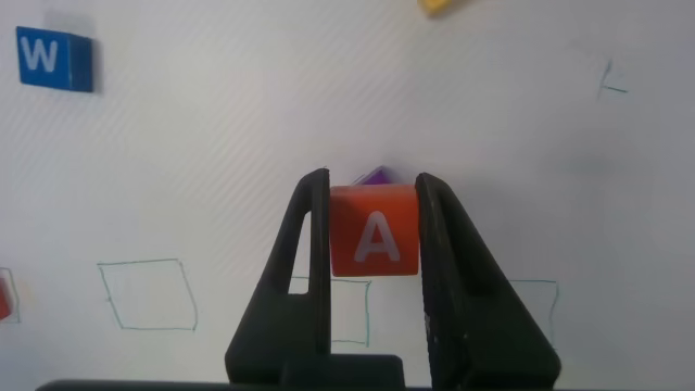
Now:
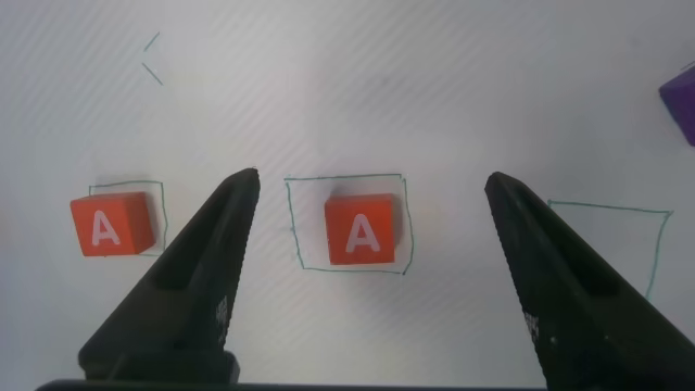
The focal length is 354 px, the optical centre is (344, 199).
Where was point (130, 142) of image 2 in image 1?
out of view
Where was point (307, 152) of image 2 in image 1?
[110, 245]
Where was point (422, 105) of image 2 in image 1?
[182, 211]
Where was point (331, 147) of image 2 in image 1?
[125, 241]
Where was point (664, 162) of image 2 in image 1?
hidden
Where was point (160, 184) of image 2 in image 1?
[8, 269]
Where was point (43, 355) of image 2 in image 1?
out of view
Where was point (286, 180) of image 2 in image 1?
[98, 265]
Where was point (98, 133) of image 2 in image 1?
out of view
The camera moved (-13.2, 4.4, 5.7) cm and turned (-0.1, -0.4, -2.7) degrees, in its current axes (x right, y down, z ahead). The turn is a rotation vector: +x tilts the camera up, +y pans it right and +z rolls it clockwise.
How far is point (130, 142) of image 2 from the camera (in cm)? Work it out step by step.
In image 1: out of view, so can't triangulate
Estimated depth ≈ 17.6 cm
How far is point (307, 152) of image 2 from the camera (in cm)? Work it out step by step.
In image 1: (110, 245)
Lens distortion: small
Corrected for the turn = (110, 245) rotated by (0.1, 0.4, 2.7) degrees = (112, 233)
Parallax in x = 112 - 307 = -195 px
Pixels from centre = 112 - 344 = -232 px
Depth = (focal length × move right - pixels from centre × move ahead) / parallax = (354 × (-13.2) - (-232) × 5.7) / (-195) = (-4672.8 - (-1322.4)) / (-195) = -3350.4 / (-195) = 17.2 cm
